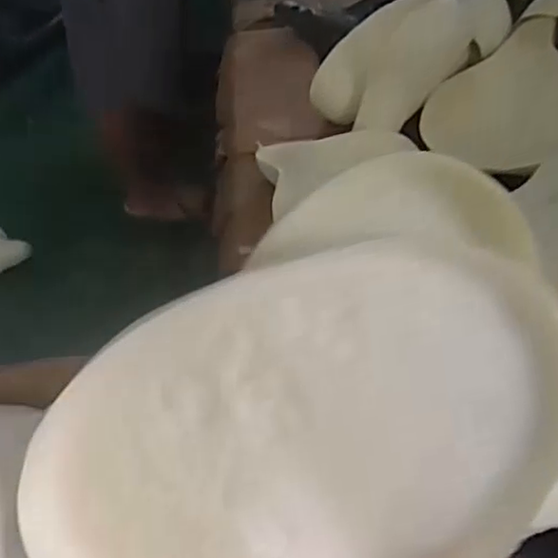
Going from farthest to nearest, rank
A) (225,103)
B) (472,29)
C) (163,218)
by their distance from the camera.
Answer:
(163,218) → (225,103) → (472,29)

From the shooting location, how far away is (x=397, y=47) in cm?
94.0

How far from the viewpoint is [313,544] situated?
30.5cm

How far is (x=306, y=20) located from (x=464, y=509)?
1075 mm

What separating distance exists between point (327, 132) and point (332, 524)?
0.816m

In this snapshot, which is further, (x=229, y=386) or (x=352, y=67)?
(x=352, y=67)

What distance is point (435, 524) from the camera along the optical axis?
0.963 ft

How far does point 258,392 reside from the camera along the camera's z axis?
302mm

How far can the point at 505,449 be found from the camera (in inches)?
11.18

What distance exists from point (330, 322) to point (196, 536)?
118mm

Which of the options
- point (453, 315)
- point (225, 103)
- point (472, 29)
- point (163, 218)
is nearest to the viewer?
point (453, 315)

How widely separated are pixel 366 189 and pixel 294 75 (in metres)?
0.893

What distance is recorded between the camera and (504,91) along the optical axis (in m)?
1.030

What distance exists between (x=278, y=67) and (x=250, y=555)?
99.1 centimetres

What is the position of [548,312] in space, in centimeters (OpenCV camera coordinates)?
(11.6, 1.5, 28.5)

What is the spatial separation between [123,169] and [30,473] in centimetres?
127.5

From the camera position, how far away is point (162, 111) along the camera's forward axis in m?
1.462

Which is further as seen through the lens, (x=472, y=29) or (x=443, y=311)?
(x=472, y=29)

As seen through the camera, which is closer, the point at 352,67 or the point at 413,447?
the point at 413,447

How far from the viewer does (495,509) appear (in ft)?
0.927

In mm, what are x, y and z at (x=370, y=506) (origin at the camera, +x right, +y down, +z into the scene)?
(43, 106, 301)

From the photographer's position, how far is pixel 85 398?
28.6 centimetres

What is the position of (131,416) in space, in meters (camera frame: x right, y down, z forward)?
(-0.067, 0.063, 0.292)
